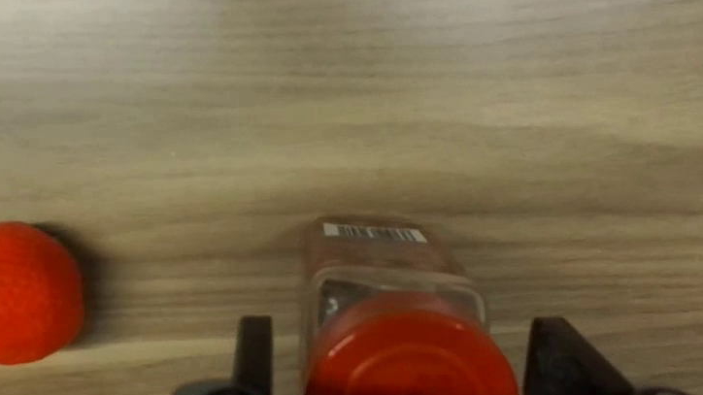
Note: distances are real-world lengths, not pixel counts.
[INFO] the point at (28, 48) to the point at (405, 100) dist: 12.4 centimetres
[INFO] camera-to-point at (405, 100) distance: 23.8 centimetres
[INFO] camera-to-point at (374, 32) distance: 23.4 centimetres
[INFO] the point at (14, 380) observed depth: 24.4 centimetres
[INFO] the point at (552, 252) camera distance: 25.0 centimetres
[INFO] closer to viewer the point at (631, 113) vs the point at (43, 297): the point at (43, 297)
